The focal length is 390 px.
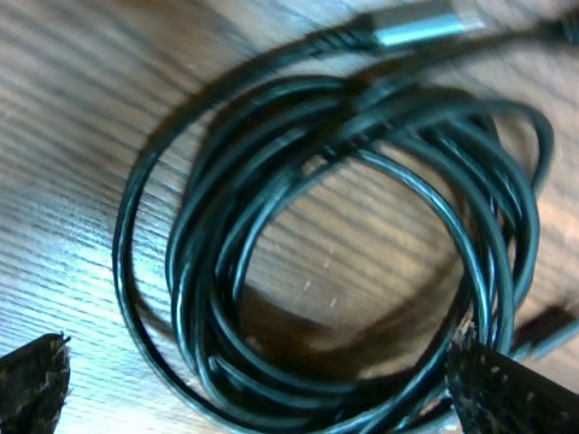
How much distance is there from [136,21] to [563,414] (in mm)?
117

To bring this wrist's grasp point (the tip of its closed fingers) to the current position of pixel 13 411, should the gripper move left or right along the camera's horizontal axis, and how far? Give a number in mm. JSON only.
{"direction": "left", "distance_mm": 46}

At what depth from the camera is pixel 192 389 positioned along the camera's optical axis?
146mm

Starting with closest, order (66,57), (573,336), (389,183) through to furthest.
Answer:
(66,57), (389,183), (573,336)

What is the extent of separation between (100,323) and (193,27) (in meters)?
0.097

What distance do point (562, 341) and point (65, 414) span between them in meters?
0.201

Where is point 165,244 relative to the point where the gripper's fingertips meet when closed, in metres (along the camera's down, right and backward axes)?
(-0.025, -0.031, -0.025)

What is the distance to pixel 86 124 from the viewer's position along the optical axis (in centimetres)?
10.1

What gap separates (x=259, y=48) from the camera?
0.334ft

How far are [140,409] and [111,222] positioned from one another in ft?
0.262

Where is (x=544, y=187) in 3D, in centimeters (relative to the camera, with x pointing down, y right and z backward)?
(-1.0, 8.6, -13.8)

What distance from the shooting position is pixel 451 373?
97 mm

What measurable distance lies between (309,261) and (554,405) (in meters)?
0.077

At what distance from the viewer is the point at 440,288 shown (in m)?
0.148

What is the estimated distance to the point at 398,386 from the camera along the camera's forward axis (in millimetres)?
151

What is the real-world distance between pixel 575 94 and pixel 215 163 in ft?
0.367

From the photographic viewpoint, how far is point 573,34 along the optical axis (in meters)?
0.116

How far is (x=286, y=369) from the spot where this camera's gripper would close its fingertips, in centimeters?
6.1

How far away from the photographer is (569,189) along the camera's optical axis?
14.0 centimetres

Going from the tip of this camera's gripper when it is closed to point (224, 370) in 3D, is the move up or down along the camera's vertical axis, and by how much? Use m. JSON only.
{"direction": "down", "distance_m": 0.020}

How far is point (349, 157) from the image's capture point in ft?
0.377

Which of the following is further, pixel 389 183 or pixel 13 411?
pixel 389 183

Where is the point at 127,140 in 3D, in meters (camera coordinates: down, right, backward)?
(-0.021, -0.045, -0.105)

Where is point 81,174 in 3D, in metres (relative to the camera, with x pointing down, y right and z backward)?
(-0.012, -0.059, -0.106)

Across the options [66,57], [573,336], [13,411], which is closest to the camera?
[13,411]

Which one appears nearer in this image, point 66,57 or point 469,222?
point 66,57

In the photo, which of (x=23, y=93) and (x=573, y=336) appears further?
(x=573, y=336)
